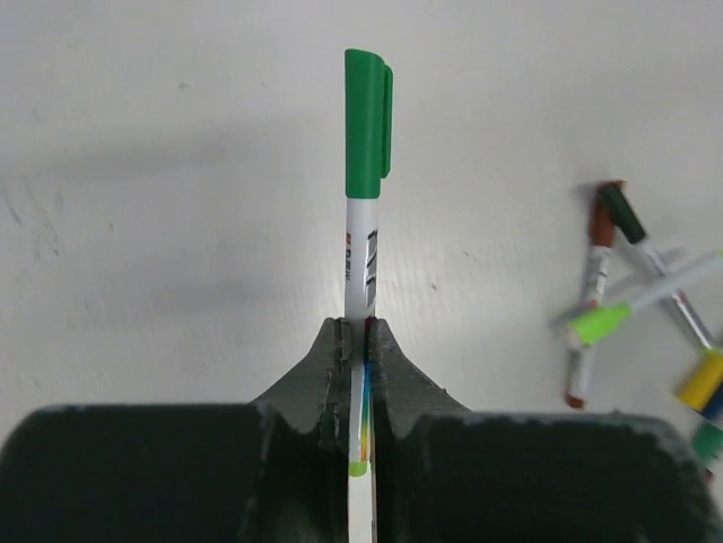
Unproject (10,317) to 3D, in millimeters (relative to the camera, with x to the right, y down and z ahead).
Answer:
(-166, 20, 207)

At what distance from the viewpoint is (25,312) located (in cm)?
20.9

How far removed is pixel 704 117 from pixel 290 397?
337 mm

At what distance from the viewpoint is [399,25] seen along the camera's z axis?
241 mm

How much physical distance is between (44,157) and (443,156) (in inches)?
7.92

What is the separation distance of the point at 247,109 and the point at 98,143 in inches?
2.89

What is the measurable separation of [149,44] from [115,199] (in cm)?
7.8

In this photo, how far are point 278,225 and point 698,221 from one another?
271mm

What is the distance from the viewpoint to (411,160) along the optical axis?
0.24 meters

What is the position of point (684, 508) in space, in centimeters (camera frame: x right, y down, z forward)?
(2.2, 1.6, 2.9)

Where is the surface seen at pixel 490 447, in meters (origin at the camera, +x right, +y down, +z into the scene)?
(0.009, 0.012, 0.032)

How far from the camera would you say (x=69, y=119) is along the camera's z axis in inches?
8.25

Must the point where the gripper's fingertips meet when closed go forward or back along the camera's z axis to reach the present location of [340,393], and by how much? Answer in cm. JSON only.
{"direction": "back", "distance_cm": 6.3}

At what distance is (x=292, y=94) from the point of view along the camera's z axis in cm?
23.1

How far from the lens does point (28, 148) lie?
0.677ft

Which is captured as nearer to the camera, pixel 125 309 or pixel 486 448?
pixel 486 448

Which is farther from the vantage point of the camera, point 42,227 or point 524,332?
point 524,332

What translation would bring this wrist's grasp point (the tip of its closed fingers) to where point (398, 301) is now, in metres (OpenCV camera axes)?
(0.020, -0.004, 0.097)

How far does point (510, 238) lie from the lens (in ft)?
0.85

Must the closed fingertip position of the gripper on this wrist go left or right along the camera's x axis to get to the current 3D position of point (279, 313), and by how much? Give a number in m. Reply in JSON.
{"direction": "left", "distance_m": 0.043}

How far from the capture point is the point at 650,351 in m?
0.28

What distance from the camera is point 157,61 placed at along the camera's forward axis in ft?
0.71

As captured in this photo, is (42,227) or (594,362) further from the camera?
(594,362)

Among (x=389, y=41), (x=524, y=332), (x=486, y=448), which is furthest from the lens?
(x=524, y=332)

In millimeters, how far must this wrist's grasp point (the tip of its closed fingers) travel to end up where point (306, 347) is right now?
95

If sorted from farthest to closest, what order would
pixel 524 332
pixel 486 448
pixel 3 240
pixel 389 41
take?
pixel 524 332, pixel 389 41, pixel 3 240, pixel 486 448

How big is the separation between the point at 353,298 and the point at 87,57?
0.620 feet
